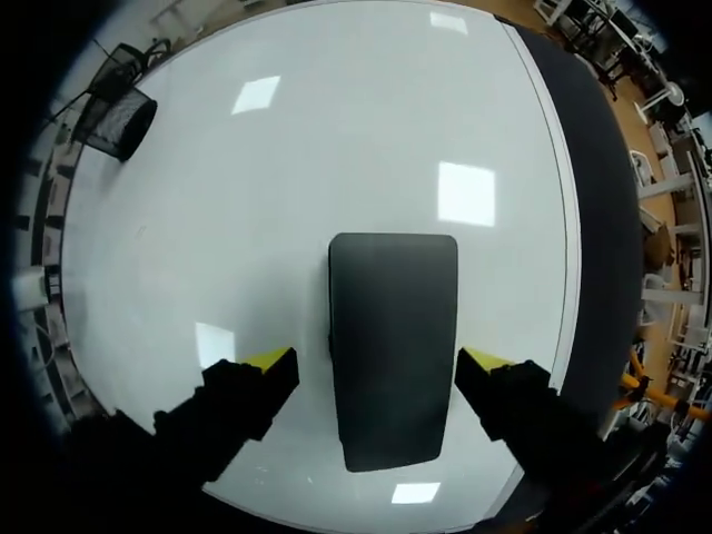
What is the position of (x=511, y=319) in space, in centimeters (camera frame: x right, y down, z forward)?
(8.1, 3.1, 11.8)

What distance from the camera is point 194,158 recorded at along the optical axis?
0.406ft

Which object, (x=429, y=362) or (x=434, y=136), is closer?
(x=429, y=362)

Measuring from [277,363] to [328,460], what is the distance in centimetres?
10.4

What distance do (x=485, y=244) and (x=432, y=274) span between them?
58 millimetres

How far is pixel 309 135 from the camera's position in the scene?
0.121 m

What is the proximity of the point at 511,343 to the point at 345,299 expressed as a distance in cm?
10.6

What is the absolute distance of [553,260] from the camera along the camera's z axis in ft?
0.383

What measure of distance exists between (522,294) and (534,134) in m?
0.114

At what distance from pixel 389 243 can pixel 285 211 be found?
72 millimetres

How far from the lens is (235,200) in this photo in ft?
0.402

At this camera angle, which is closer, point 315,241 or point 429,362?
point 429,362

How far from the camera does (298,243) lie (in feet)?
0.398

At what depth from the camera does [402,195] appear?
0.392ft

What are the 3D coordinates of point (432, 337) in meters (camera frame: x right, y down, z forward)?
(0.022, 0.026, 0.081)

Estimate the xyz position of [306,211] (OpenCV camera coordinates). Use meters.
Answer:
(-0.036, -0.030, 0.121)

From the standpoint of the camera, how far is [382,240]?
79mm

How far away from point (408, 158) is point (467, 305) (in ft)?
0.285

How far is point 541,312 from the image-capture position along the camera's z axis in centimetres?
11.7

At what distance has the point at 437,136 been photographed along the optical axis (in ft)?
0.389
